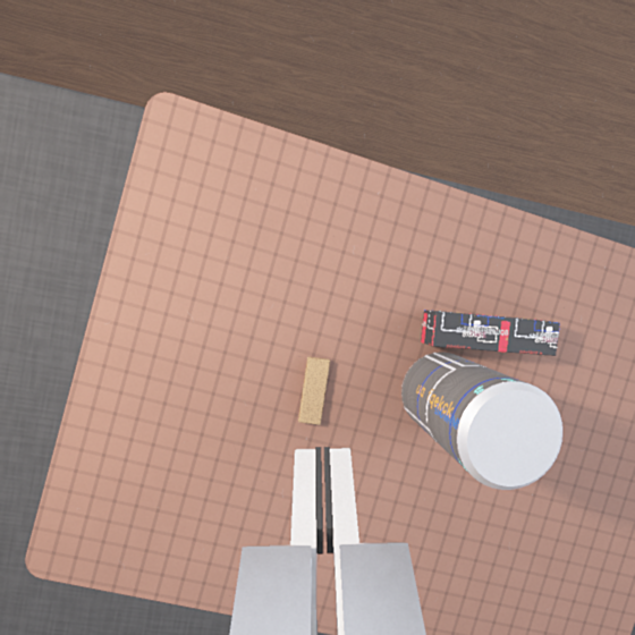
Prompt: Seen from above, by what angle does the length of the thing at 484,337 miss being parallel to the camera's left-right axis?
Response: 5 degrees

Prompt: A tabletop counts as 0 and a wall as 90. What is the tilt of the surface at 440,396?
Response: 90 degrees

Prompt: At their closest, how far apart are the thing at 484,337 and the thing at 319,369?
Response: 78mm

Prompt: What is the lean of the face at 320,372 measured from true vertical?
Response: 90 degrees

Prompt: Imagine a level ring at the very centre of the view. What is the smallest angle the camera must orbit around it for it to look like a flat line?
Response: 82 degrees

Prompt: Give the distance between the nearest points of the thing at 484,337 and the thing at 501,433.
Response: 7mm

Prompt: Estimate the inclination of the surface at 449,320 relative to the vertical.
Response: 89 degrees

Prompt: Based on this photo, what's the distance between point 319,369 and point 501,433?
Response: 149mm

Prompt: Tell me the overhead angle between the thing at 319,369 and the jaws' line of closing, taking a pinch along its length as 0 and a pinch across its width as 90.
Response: 80 degrees

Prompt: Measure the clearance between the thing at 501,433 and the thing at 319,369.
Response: 63mm

